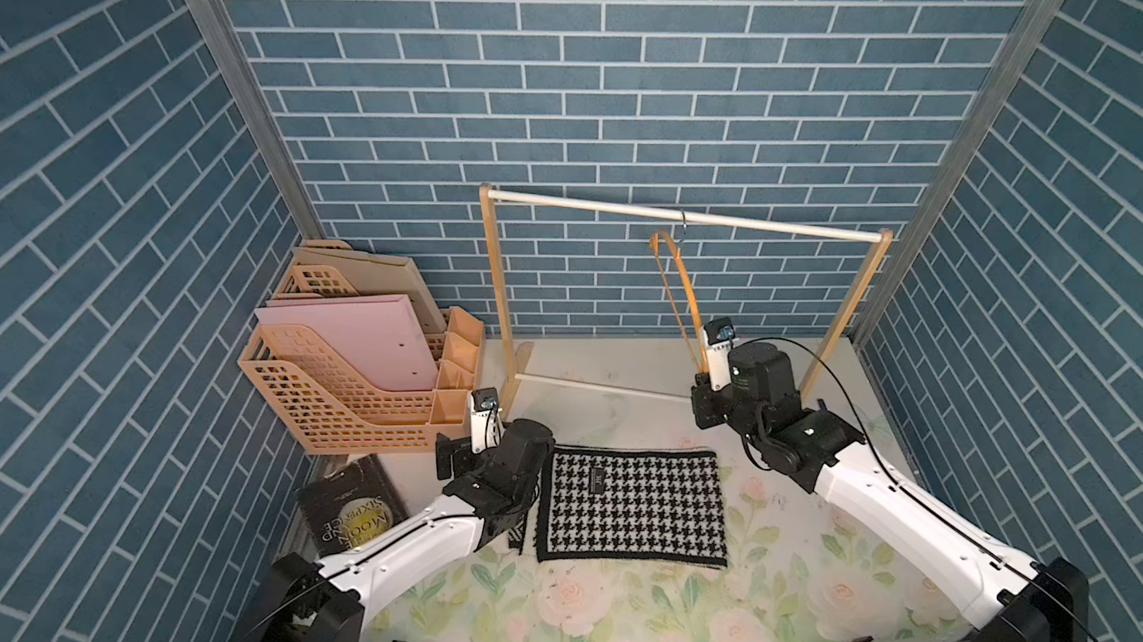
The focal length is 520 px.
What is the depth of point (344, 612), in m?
0.424
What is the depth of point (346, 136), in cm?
90.5
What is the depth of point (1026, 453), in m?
0.794
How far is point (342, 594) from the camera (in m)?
0.439
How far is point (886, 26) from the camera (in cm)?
77.8
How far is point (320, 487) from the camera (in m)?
0.968
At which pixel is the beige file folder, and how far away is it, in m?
(374, 274), 0.966 m
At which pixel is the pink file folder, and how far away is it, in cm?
(378, 342), 92.9 cm
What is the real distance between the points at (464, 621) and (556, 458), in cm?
31.9
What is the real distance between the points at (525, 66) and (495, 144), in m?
0.140
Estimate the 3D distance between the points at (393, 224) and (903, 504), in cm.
98.3
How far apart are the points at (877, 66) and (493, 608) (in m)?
1.061
